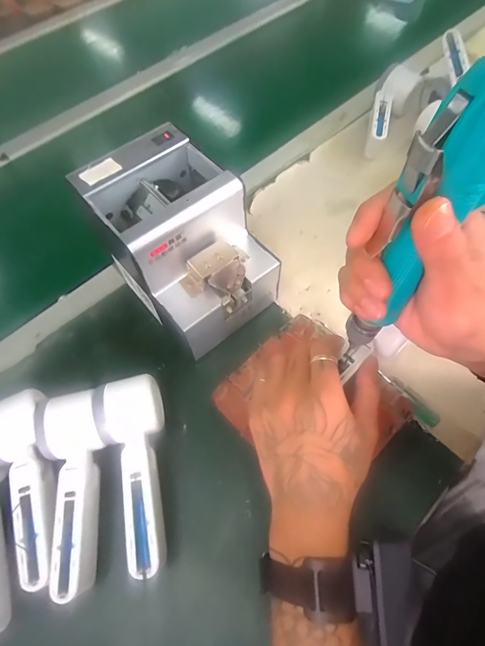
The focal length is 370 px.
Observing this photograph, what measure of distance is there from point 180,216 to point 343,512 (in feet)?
0.88

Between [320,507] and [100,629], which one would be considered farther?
[100,629]

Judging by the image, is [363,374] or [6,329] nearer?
[363,374]

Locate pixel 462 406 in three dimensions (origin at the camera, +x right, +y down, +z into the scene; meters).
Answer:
(0.220, 0.084, 0.365)

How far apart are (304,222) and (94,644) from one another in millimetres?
488

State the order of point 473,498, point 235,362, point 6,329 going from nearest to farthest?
point 235,362 < point 473,498 < point 6,329

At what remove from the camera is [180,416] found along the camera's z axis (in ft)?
1.28

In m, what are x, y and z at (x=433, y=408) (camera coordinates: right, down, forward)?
(0.192, 0.086, 0.368)

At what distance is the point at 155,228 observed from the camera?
312 mm

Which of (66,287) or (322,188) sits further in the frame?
(66,287)

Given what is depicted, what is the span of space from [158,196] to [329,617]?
0.36m

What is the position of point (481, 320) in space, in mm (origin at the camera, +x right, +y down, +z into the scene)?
(145, -1, 222)

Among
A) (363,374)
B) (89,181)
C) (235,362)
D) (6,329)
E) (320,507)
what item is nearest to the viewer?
(320,507)

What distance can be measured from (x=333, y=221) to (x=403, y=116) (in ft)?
0.80

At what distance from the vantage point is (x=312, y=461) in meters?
0.26

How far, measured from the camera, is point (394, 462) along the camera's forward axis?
1.220 feet

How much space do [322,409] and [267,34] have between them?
43.68 inches

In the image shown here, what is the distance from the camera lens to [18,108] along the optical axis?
1.11 m

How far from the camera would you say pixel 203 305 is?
1.158 ft

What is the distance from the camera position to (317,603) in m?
0.23

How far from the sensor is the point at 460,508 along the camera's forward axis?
44.9 cm

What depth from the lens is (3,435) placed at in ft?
1.05

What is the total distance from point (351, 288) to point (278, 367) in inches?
3.88
